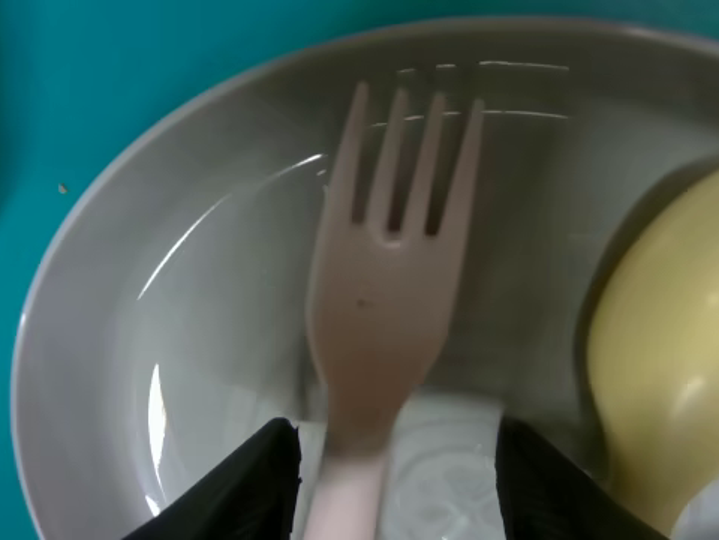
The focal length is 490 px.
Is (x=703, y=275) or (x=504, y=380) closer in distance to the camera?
(x=703, y=275)

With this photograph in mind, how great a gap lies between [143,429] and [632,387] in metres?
0.105

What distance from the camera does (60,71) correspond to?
99 millimetres

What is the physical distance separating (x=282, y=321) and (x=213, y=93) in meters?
0.046

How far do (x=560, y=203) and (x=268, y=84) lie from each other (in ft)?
0.166

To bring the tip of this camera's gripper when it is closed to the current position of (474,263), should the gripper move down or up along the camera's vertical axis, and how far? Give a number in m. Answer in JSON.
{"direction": "up", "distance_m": 0.036}

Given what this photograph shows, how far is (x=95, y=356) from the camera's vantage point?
106 millimetres

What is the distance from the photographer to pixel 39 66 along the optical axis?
0.099m

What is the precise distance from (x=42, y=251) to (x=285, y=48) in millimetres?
74

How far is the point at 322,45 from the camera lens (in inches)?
2.76

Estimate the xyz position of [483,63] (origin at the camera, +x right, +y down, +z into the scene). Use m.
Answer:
(0.018, -0.030, 0.069)

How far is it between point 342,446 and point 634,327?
54 millimetres

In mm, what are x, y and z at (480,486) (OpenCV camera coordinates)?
(26, 47, 103)

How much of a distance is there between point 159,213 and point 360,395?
4.9cm

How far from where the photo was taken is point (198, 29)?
0.089 m

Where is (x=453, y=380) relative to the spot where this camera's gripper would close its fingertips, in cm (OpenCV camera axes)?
(1.2, -1.2, 0.1)

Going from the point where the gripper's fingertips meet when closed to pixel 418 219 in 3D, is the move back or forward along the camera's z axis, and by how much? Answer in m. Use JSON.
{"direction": "back", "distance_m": 0.017}

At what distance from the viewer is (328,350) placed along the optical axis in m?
0.084

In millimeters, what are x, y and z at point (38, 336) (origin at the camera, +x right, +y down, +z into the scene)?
(-62, 13, 99)

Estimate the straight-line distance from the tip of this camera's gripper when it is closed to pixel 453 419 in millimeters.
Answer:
14

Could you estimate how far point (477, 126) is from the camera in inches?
2.95

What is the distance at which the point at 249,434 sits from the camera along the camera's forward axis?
0.114 m

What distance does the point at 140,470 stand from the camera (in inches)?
4.80

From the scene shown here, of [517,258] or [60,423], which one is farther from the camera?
[60,423]
